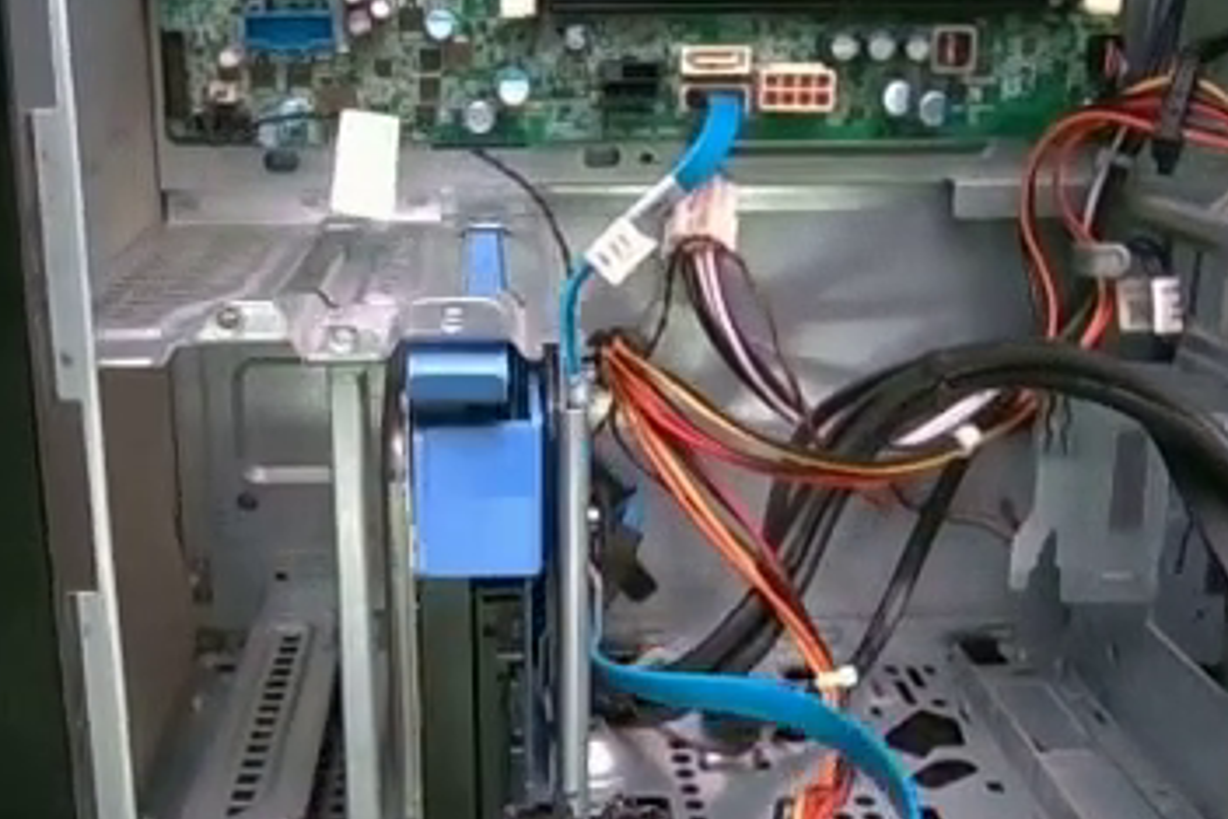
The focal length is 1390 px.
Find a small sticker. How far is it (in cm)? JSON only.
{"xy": [369, 138], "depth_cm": 30.5}
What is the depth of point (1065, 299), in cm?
35.6
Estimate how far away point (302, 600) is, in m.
0.395
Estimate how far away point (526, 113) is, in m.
0.352
